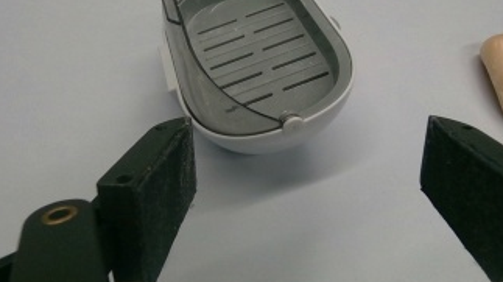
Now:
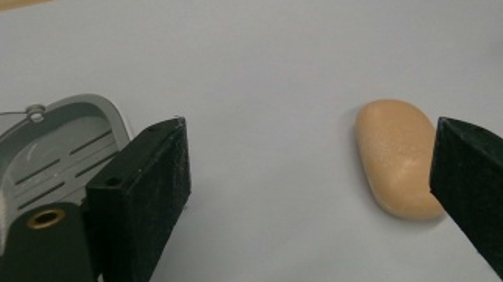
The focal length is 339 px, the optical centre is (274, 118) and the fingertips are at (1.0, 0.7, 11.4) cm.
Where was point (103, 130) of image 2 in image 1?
[275, 2]
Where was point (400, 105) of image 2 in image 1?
out of view
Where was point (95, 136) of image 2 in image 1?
[268, 6]
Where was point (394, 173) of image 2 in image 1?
out of view
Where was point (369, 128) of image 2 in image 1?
[496, 54]
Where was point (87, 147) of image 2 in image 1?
[262, 13]
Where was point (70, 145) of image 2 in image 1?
[246, 10]
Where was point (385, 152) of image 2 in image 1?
out of view
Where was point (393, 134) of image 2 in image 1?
out of view
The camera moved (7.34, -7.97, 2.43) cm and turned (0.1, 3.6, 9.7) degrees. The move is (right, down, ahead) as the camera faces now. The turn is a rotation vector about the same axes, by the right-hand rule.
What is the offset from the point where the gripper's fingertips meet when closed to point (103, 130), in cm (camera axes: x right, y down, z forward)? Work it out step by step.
Match in image 1: (275, 2)
Lens distortion: small
Corrected for the turn = (275, 2) rotated by (-0.1, -3.6, -9.7) degrees = (234, 6)
Disparity in x = 234 − 103 = 131 px
Pixels from centre = 234 − 274 = -40 px
Depth = (focal length × move right − pixels from centre × move ahead) / disparity = (339 × 7.34 − (-40) × 2.43) / 131 = (2488.26 − (-97.2)) / 131 = 2585.46 / 131 = 19.7 cm
Right of the camera = (x − centre x) × depth / focal length = (103 − 274) × 19.7 / 339 = -9.9 cm
Down from the camera = (y − centre y) × depth / focal length = (130 − 118) × 19.7 / 339 = 0.7 cm
Offset = (right, down, depth) − fingertips = (-9.9, 0.7, 19.7) − (1.0, 0.7, 11.4) = (-10.9, 0.0, 8.3) cm
If I closed now, would that point be between the fingertips? no
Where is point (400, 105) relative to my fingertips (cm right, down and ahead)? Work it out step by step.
Match in image 1: out of view, so can't triangulate
Estimated depth ≈ 24.8 cm
Right of the camera = (x − centre x) × depth / focal length = (400 − 274) × 24.8 / 339 = 9.2 cm
Down from the camera = (y − centre y) × depth / focal length = (105 − 118) × 24.8 / 339 = -1.0 cm
Offset = (right, down, depth) − fingertips = (9.2, -1.0, 24.8) − (1.0, 0.7, 11.4) = (8.2, -1.7, 13.4) cm
If I closed now, would that point be between the fingertips? no
